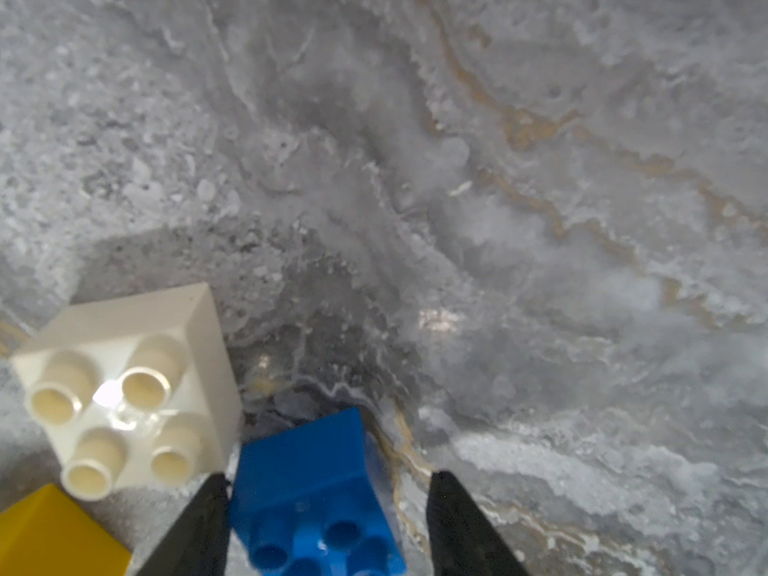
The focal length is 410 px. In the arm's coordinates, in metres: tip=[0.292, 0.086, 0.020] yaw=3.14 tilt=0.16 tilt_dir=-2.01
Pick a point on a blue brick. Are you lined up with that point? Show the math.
Blue brick: at (313, 524)
Spot straight below the gripper: (337, 498)
Offset right in the picture ≈ -0.005 m
Offset up in the picture ≈ 0.004 m
Picture right, in the arm's axes = (cos(yaw), sin(yaw)) = (cos(3.14), sin(3.14)) = (-1.000, 0.002)
Picture up, in the arm's axes = (-sin(yaw), cos(yaw)) = (-0.002, -1.000)
Move = offset right · picture right + offset up · picture up = -0.005 · (-1.000, 0.002) + 0.004 · (-0.002, -1.000) = (0.005, -0.004) m
New position = tip + move = (0.292, 0.086) + (0.005, -0.004) = (0.297, 0.082) m
Length of the move = √(0.005² + (-0.004)²) = 0.006 m
Lined up (within 0.02 m)? 0.006 < 0.02, so yes
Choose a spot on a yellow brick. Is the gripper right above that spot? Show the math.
Yellow brick: at (32, 573)
Spot straight below the gripper: (337, 498)
Offset right in the picture ≈ -0.069 m
Offset up in the picture ≈ -0.013 m
Picture right, in the arm's axes = (cos(yaw), sin(yaw)) = (cos(3.14), sin(3.14)) = (-1.000, 0.002)
Picture up, in the arm's axes = (-sin(yaw), cos(yaw)) = (-0.002, -1.000)
Move = offset right · picture right + offset up · picture up = -0.069 · (-1.000, 0.002) + (-0.013) · (-0.002, -1.000) = (0.069, 0.013) m
New position = tip + move = (0.292, 0.086) + (0.069, 0.013) = (0.361, 0.099) m
Length of the move = √(0.069² + 0.013²) = 0.070 m
Lined up (within 0.02 m)? 0.070 ≥ 0.02, so no
